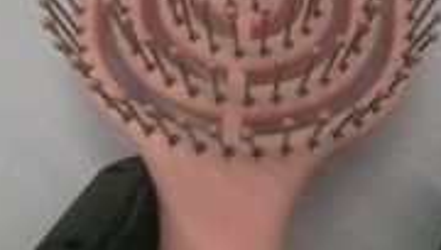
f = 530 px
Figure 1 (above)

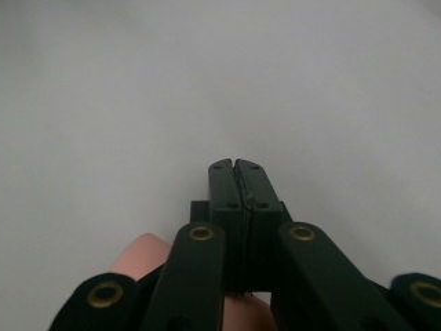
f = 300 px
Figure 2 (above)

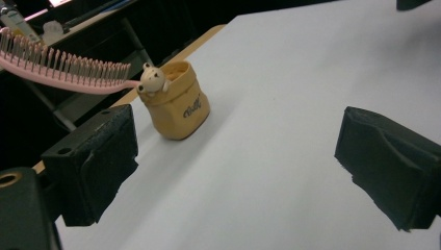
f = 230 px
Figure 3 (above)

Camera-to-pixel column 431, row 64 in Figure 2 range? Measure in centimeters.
~14.7 centimetres.

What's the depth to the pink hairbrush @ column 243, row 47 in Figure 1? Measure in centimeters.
~9.0 centimetres.

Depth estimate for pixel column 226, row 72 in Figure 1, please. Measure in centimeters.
~9.0 centimetres.

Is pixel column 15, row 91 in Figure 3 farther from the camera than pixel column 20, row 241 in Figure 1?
Yes.

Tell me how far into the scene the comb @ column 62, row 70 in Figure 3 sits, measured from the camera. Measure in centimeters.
~20.9 centimetres.

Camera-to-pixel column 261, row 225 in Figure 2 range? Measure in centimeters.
~7.5 centimetres.

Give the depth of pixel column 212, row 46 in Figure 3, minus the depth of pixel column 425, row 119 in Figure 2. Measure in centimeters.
40.1 centimetres.

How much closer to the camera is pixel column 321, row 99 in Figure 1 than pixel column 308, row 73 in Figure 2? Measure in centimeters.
5.3 centimetres.

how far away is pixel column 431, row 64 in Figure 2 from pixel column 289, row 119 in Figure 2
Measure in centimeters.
~7.8 centimetres.

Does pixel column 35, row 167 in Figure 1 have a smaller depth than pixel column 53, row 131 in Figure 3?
Yes.

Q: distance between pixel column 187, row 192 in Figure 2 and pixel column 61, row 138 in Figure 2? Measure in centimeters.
~6.0 centimetres.

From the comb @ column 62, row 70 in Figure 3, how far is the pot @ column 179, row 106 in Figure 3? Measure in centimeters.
~12.3 centimetres.

